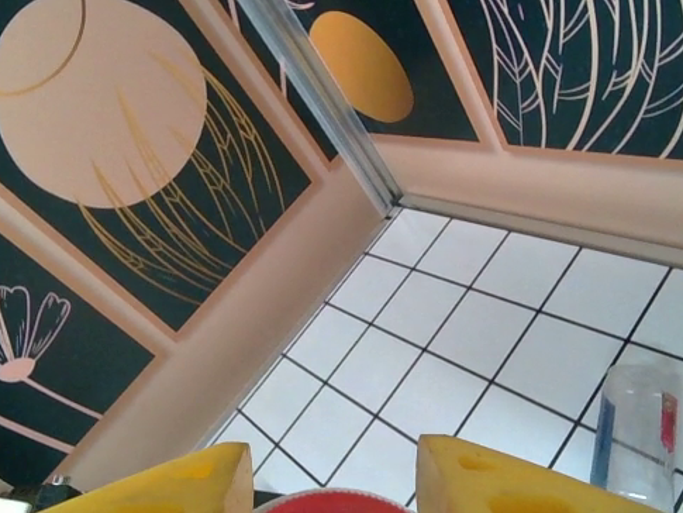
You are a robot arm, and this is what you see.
### Is distance camera to pixel 397,451 smaller than 90 cm? Answer yes or no.
yes

### Tell me the distance from the viewpoint to pixel 273,137. Round it.
Relative to the camera, pixel 273,137 sits at a depth of 81 cm.

### Give me the range from the camera to pixel 409,472. Round it.
The image puts pixel 409,472 at a depth of 59 cm.

### Find the distance between pixel 410,136 and the camera. Round it.
The camera's distance to pixel 410,136 comes out to 80 cm.

